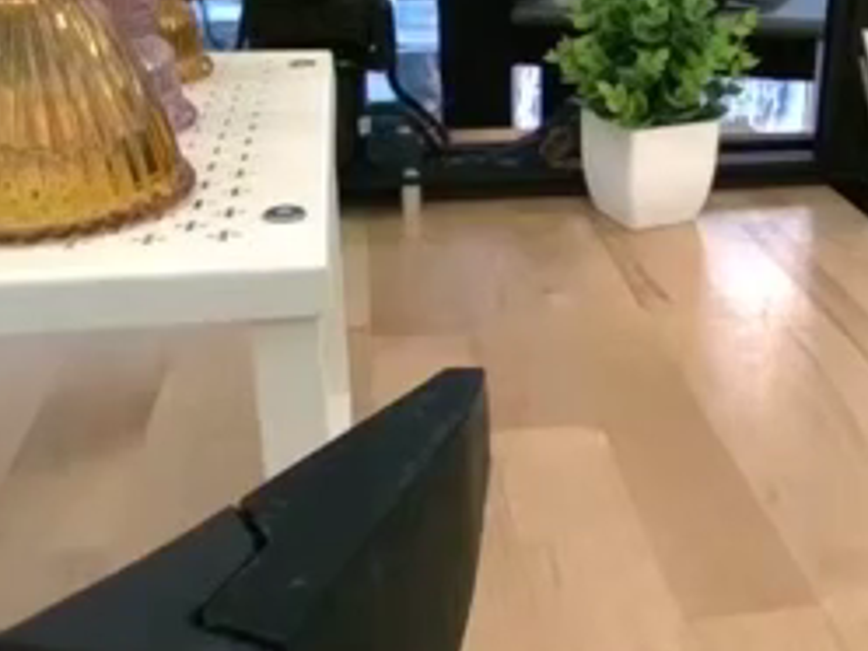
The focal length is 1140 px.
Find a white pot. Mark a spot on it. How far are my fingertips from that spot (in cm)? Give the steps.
Where the fingertips would meet: pixel (710, 420), depth ~ 11.0 cm
White pot: pixel (652, 162), depth ~ 69.6 cm
Forward = object depth - fingertip depth = 69.6 - 11.0 = 58.6 cm
Right of the fingertips ~ 1.9 cm
Down from the fingertips ~ -5.5 cm
Distance = sqrt(forward**2 + right**2 + down**2) = sqrt(58.6**2 + 1.9**2 + (-5.5)**2) = 58.9 cm
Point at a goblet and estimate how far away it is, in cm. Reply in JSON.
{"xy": [29, 159], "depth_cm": 25.1}
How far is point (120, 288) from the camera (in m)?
0.23
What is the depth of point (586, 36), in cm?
71.3
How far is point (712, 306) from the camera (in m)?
0.61
